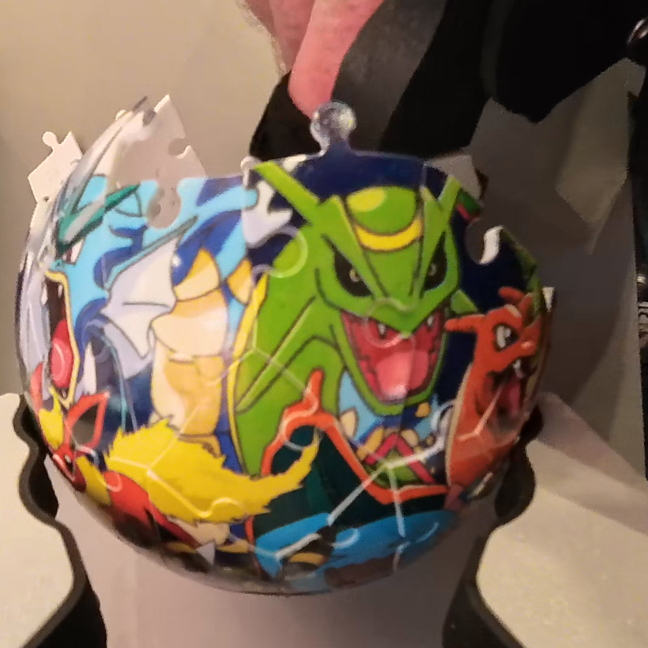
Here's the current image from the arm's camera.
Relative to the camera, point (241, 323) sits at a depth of 6.6cm.
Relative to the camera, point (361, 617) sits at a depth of 18.3cm.
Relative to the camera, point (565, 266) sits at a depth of 21.2cm.
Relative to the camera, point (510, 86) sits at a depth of 9.8cm.
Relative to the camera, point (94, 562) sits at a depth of 18.7cm.
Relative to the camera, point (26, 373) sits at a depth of 8.9cm.
